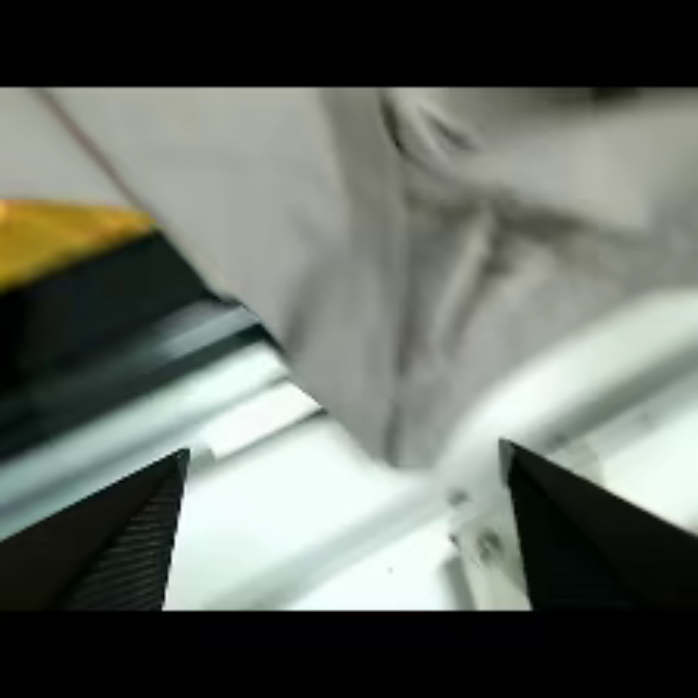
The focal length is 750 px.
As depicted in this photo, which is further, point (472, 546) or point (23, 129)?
point (472, 546)

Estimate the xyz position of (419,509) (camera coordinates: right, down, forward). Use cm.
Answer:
(5.0, 8.0, 40.1)

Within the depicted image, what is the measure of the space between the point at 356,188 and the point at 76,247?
0.119 meters

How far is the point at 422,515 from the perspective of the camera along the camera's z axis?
40.3cm

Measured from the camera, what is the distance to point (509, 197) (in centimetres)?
35.3

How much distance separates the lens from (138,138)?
28.2 centimetres

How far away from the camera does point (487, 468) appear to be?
1.350 ft

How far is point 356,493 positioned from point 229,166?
17.7cm

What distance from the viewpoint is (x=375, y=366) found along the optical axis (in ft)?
1.180

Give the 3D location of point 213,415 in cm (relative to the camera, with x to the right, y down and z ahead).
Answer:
(-5.0, 2.5, 33.7)

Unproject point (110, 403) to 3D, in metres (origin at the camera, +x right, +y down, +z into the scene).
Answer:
(-0.090, 0.018, 0.315)

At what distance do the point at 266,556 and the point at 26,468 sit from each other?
4.97 inches

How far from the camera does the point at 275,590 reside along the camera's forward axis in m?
0.384

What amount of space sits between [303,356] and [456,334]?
0.080 meters

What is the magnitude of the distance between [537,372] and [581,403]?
1.60 inches

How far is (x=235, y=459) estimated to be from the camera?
1.148ft

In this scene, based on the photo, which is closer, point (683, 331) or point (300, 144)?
point (300, 144)

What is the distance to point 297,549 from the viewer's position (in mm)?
381

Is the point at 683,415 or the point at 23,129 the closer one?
the point at 23,129

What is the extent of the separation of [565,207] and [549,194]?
0.040ft

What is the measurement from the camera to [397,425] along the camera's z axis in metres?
0.378
